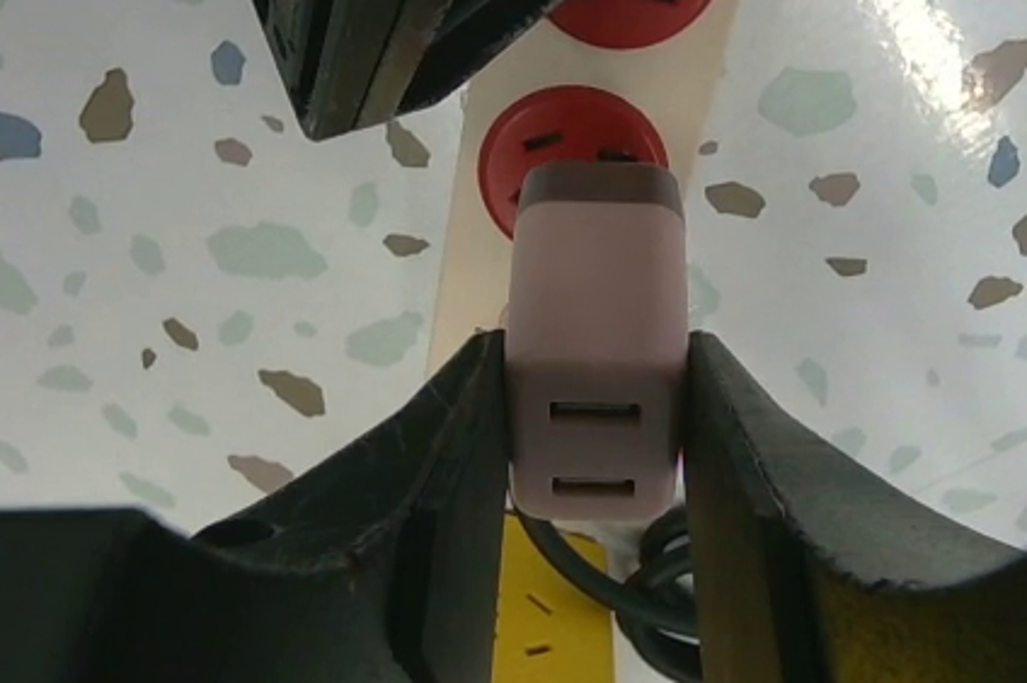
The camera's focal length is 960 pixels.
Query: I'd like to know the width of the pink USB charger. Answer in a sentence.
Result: The width of the pink USB charger is 2.4 cm.
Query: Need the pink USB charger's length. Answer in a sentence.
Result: The maximum extent of the pink USB charger is roughly 5.3 cm.
